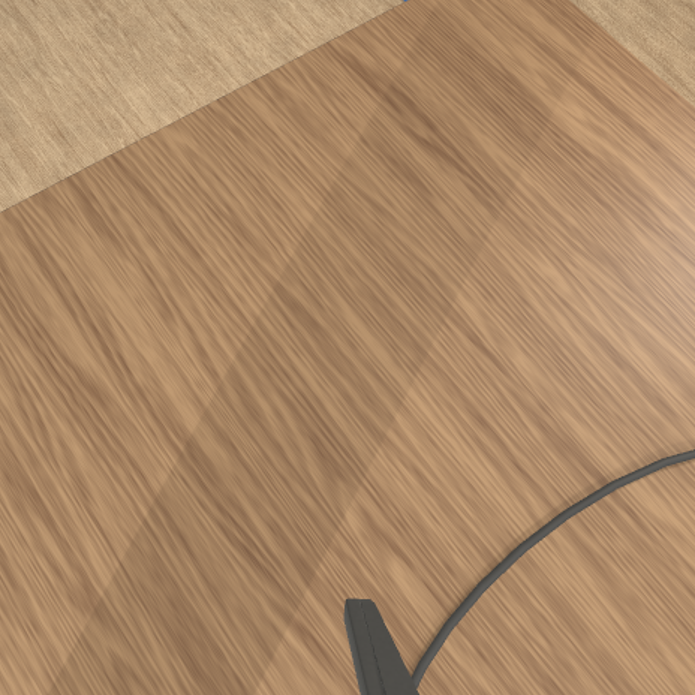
**Question:** Is the gripper currently to the right of the spot at 367,119, so that it must move left?
**Answer:** no

**Question:** How far do the fingertips need to slide left or right to match up with the spot at 328,409?
**Answer:** right: 6.6 cm

**Question:** If the gripper moves 30 cm in the direction it points, is it still short of the spot at 367,119, or not?
**Answer:** yes

**Question:** Still short of the spot at 328,409 after the jaws advance 10 cm straight ahead?
**Answer:** yes

**Question:** Does pointing the jaws straight at the spot at 367,119 require an upward or a downward shift in the gripper camera image?
**Answer:** up

